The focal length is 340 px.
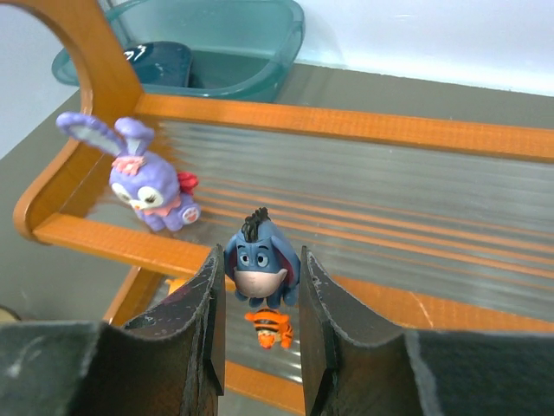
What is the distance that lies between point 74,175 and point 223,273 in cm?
17.8

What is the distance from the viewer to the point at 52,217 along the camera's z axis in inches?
8.88

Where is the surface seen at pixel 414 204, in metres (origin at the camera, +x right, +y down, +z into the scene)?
(0.084, -0.004, 0.207)

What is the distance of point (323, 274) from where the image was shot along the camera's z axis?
4.60 inches

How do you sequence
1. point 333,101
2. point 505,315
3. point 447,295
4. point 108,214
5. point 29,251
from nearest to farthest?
point 505,315, point 447,295, point 108,214, point 29,251, point 333,101

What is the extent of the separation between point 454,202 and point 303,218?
0.092 meters

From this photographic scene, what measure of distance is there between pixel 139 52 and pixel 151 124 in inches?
15.16

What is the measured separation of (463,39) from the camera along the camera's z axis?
0.461 meters

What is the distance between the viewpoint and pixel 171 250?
19.8 cm

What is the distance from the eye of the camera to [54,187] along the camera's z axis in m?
0.228

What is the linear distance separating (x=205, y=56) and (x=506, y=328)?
0.610 m

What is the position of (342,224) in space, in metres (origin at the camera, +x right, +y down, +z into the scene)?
(0.040, 0.008, 0.206)

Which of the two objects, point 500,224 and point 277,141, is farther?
point 277,141

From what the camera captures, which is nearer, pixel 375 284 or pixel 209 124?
pixel 375 284

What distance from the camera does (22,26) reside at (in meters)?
0.547

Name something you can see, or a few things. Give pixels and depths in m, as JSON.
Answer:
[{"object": "small dark-blue toy", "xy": [260, 256], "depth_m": 0.133}, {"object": "purple bunny", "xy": [145, 179], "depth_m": 0.172}]

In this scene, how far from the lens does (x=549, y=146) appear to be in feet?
0.663

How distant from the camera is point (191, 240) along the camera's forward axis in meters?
0.207
